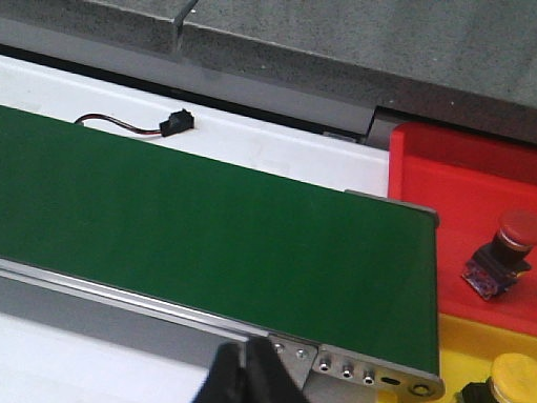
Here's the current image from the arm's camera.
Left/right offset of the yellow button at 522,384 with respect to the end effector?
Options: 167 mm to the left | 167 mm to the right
167 mm to the right
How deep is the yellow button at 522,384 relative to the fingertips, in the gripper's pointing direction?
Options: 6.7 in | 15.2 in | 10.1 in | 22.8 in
6.7 in
